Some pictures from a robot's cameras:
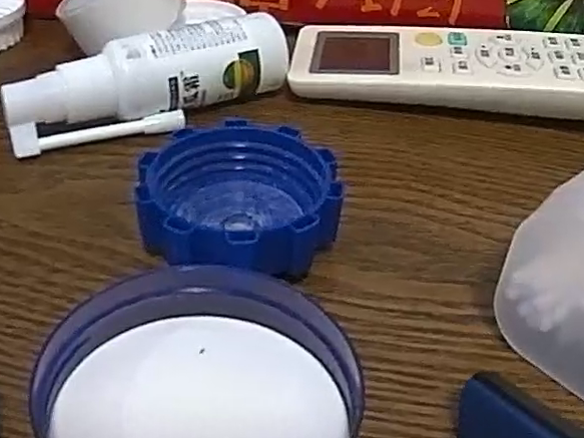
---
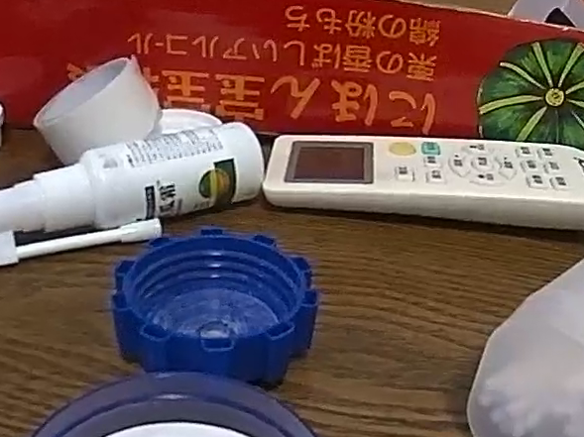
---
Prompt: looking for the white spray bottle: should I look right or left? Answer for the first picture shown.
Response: left

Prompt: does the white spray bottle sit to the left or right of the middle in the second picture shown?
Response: left

